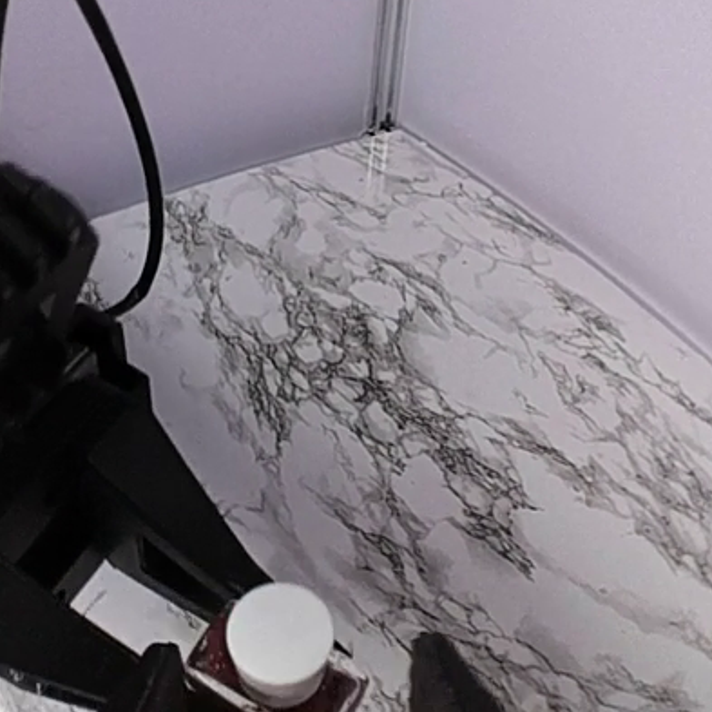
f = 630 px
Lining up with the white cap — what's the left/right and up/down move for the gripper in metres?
left by 0.002, then up by 0.015
